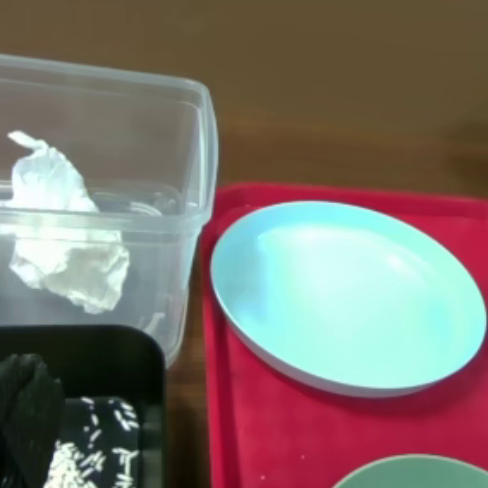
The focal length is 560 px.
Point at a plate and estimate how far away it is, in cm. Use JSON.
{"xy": [351, 299], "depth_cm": 38.3}
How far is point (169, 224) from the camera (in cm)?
25.2
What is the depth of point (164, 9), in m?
0.552
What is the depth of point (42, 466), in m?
0.090
